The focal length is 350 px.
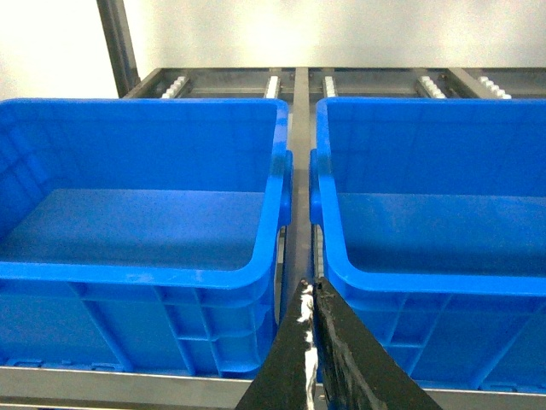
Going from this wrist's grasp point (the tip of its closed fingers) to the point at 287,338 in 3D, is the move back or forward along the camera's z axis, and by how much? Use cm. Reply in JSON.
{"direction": "back", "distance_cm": 2.7}

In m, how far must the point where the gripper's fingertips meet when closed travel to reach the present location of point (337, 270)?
0.14

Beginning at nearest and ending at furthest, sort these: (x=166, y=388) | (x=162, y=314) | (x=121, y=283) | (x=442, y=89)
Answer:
1. (x=121, y=283)
2. (x=162, y=314)
3. (x=166, y=388)
4. (x=442, y=89)

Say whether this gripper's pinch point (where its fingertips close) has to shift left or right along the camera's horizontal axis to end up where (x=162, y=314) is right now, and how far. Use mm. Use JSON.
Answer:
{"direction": "left", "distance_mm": 98}

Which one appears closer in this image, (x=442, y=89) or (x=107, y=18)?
(x=107, y=18)

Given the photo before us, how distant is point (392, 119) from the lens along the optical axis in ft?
1.55

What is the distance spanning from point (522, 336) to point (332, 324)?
257mm

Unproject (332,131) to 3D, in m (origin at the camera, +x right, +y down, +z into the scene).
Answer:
(0.074, -0.116, 0.487)

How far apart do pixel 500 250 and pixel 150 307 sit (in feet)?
1.48

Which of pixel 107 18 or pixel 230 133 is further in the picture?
pixel 107 18

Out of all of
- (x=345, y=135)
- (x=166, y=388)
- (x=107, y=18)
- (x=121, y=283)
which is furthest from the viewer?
(x=107, y=18)

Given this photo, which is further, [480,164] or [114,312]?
[480,164]

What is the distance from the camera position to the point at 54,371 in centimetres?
32.4

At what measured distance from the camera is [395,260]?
1.505ft

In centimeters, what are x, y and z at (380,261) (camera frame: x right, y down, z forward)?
(13.4, 6.4, 45.6)

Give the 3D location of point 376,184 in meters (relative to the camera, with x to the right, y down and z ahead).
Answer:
(0.152, -0.045, 0.542)

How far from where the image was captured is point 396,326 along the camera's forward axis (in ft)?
0.84

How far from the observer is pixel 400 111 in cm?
46.6

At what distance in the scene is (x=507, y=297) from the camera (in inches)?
8.94

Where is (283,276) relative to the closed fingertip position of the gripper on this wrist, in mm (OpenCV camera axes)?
(-4, 53, 316)

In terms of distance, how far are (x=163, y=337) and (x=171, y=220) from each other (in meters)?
0.26

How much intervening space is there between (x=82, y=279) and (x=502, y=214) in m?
0.55

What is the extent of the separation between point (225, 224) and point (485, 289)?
1.199ft

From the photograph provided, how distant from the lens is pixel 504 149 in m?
0.49

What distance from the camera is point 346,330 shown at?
0.08 metres

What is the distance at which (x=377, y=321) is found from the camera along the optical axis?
254 millimetres

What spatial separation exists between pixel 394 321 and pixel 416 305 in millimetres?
22
